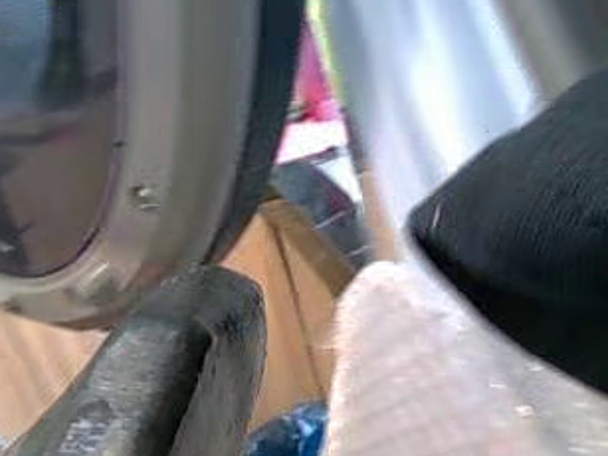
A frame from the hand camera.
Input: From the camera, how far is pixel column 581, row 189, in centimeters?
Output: It's roughly 9.4 centimeters from the lens.
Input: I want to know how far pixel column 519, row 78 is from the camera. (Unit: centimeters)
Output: Maybe 18.3 centimeters.
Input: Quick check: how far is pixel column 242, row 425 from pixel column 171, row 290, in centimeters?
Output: About 1.7 centimeters apart.
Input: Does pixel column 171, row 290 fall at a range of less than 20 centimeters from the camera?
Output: Yep
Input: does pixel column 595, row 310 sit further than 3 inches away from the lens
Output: Yep
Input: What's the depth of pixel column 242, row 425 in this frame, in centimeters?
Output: Pixel column 242, row 425 sits about 8.9 centimeters away.
